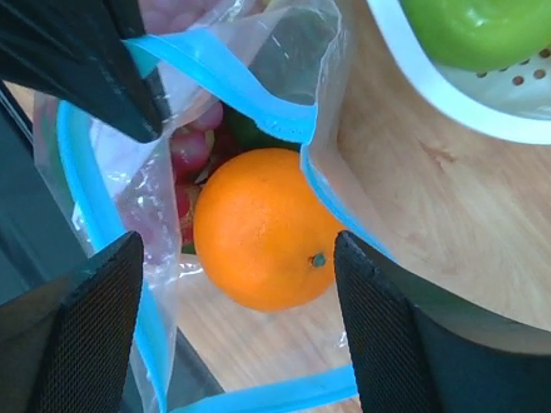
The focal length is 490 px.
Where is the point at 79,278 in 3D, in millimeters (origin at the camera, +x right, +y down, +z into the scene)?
(-42, 15, 102)

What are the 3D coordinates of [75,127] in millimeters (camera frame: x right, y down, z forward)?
(-65, -26, 153)

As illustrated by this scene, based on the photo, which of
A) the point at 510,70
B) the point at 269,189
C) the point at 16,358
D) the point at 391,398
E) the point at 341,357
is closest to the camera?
the point at 16,358

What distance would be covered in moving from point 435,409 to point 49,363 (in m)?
0.06

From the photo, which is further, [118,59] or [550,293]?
[550,293]

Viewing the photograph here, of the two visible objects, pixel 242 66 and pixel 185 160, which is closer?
pixel 242 66

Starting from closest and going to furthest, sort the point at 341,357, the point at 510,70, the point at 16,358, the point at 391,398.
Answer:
the point at 16,358
the point at 391,398
the point at 510,70
the point at 341,357

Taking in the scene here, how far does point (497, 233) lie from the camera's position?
0.30 meters

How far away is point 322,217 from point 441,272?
13.5 centimetres

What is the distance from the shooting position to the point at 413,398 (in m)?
0.09

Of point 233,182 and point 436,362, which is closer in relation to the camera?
point 436,362

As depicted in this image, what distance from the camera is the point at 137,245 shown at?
138 millimetres

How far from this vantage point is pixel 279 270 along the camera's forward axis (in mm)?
203

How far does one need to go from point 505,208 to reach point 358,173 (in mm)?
88

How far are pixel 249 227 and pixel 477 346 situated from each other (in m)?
0.14

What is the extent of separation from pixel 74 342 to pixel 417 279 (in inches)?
2.77

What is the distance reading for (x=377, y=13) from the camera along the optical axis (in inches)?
8.53

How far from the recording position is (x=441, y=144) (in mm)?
300

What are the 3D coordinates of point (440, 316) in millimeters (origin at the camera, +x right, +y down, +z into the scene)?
(28, 19, 86)

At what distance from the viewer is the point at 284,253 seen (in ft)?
0.66

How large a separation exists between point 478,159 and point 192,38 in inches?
9.21

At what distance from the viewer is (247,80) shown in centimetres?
11.8

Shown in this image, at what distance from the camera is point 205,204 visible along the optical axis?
0.688 feet
